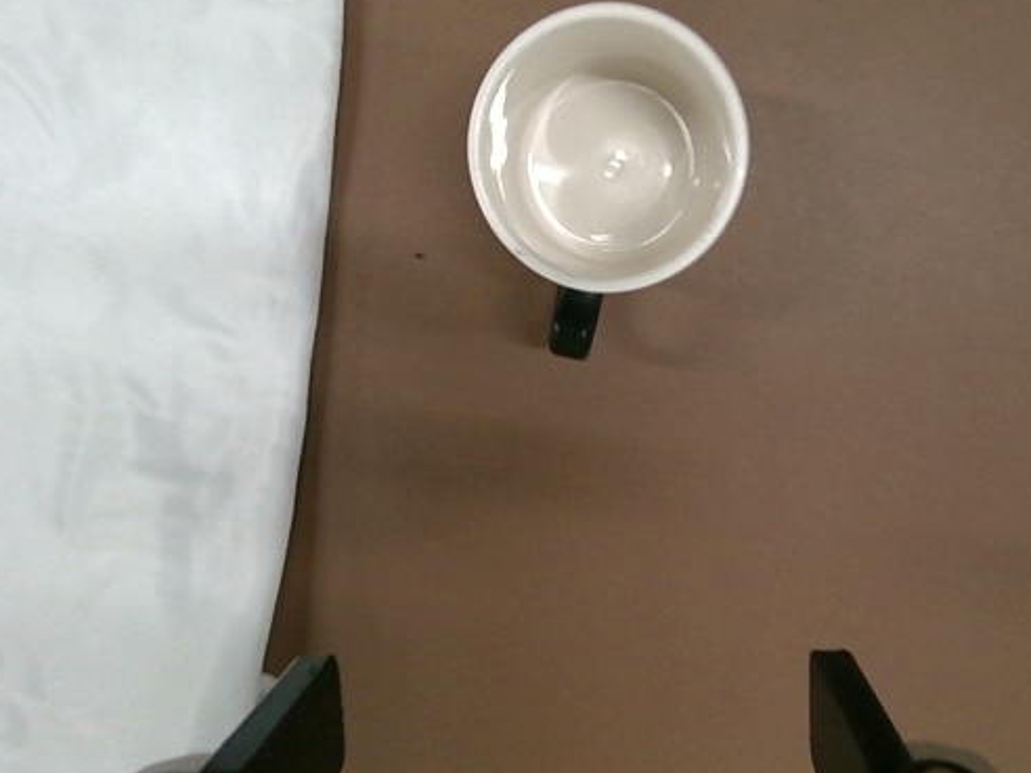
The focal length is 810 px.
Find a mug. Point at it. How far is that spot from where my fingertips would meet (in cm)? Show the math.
Where the fingertips would meet: pixel (576, 669), depth ~ 16.4 cm
Mug: pixel (610, 145), depth ~ 35.1 cm
Forward = object depth - fingertip depth = 35.1 - 16.4 = 18.7 cm
Right of the fingertips ~ 0.3 cm
Down from the fingertips ~ -15.9 cm
Straight-line distance = sqrt(forward**2 + right**2 + down**2) = sqrt(18.7**2 + 0.3**2 + (-15.9)**2) = 24.5 cm
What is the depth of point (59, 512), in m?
0.384
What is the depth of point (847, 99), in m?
0.347
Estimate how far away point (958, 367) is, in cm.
36.3
